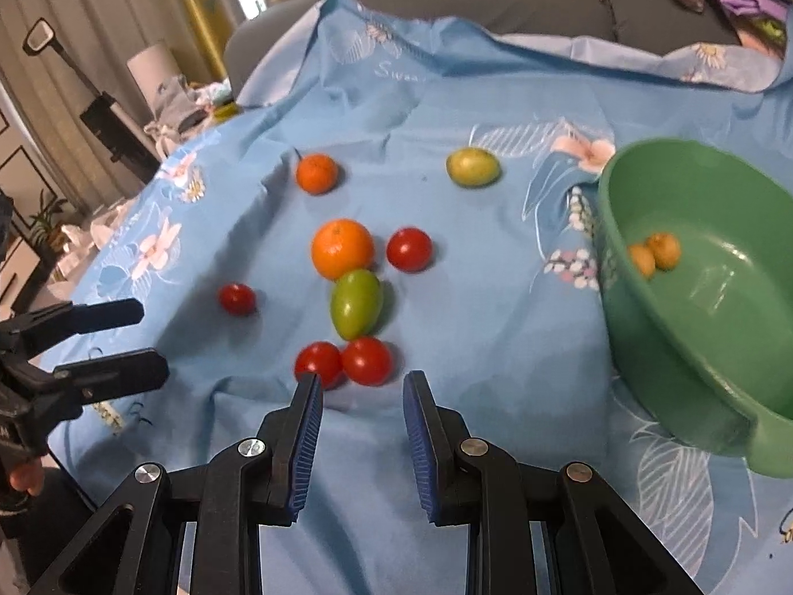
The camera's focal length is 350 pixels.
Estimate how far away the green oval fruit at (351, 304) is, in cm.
21.5
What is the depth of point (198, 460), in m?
0.175
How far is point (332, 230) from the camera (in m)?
0.242
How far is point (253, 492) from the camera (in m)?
0.069
